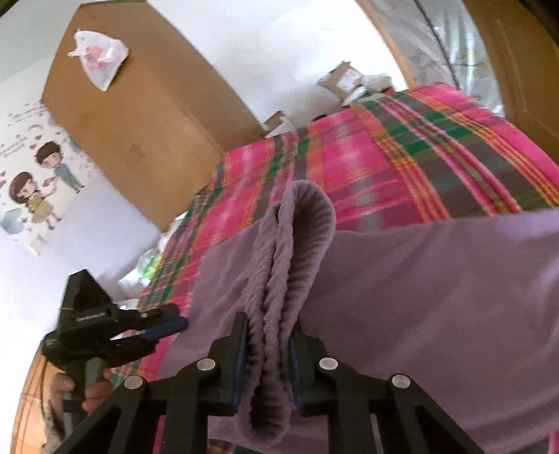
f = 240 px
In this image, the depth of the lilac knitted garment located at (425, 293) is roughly 5in.
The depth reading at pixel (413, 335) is 5in.
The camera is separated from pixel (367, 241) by 8in.
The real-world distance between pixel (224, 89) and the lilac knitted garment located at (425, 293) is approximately 58in.
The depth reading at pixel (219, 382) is 3in.
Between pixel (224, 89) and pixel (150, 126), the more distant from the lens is pixel (224, 89).
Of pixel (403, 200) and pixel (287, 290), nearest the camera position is pixel (287, 290).
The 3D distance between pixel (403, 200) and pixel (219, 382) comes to 10in.
